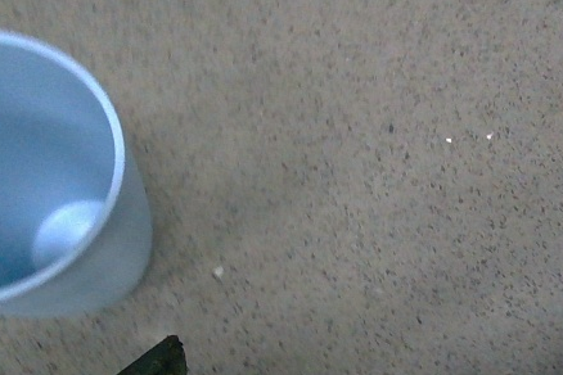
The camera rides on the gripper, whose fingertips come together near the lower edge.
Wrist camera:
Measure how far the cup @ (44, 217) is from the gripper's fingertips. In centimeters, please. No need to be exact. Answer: 20
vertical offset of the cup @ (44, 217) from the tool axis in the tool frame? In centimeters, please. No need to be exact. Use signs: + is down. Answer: 3
